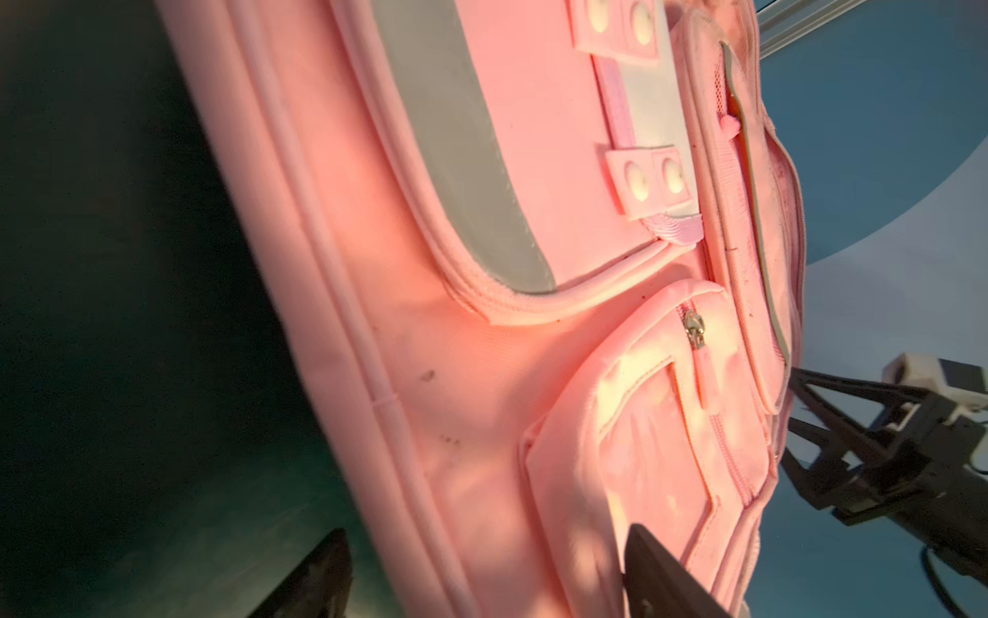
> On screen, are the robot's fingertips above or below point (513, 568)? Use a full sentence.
The robot's fingertips appear above point (513, 568) in the picture.
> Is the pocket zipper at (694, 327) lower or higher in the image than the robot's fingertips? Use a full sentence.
The pocket zipper at (694, 327) is higher in the image.
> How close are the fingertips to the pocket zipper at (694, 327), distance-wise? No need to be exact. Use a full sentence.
The distance from the fingertips to the pocket zipper at (694, 327) is 0.13m.
